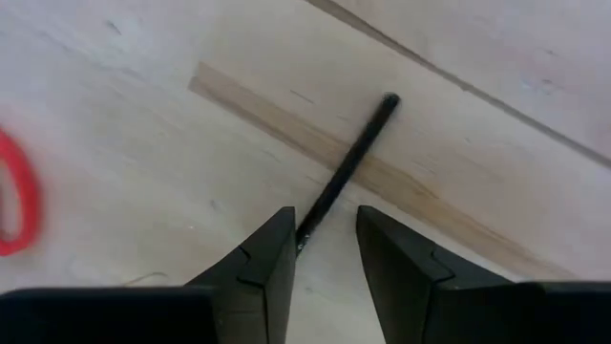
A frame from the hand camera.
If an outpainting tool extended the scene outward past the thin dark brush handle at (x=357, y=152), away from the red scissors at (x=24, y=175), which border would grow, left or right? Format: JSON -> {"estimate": "right"}
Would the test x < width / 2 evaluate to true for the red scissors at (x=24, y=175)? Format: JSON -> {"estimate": "yes"}
